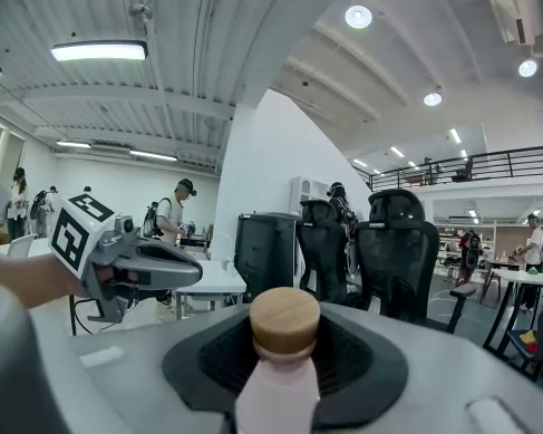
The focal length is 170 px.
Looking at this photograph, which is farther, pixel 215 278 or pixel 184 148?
pixel 184 148

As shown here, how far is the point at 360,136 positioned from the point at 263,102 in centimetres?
464.3

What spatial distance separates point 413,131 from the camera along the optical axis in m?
4.056

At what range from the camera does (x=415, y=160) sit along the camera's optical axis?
14.331 feet

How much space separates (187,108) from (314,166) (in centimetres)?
236.3

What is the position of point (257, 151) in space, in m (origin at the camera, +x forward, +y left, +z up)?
(2.704, 0.250, 1.095)

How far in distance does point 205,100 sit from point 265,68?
1.194 m

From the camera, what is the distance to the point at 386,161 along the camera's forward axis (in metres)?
5.401

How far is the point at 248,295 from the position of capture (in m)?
1.567

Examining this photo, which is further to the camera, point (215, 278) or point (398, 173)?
point (398, 173)

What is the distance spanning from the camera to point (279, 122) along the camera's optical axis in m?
2.884

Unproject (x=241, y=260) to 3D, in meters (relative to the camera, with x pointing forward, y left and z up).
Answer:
(1.720, 0.318, -0.453)

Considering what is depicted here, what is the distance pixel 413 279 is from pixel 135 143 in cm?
511.7

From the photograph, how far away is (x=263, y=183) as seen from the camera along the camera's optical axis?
9.067 feet

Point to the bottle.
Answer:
[278, 387]

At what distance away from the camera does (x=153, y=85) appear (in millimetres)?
1737

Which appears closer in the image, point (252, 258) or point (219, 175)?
point (252, 258)

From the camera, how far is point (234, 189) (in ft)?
6.296
